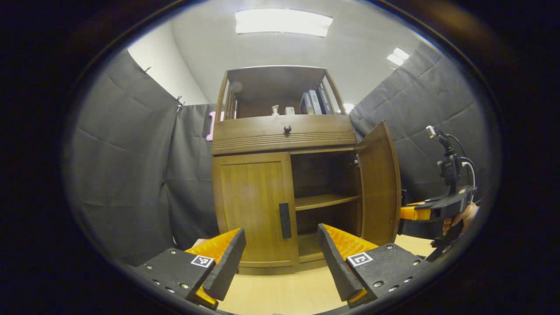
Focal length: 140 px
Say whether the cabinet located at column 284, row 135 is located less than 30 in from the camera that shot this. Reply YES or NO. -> YES
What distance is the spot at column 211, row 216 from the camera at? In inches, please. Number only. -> 37.4
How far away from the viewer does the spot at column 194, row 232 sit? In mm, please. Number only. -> 854
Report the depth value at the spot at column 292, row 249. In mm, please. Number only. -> 466
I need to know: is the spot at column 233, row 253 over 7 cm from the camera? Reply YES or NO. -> YES
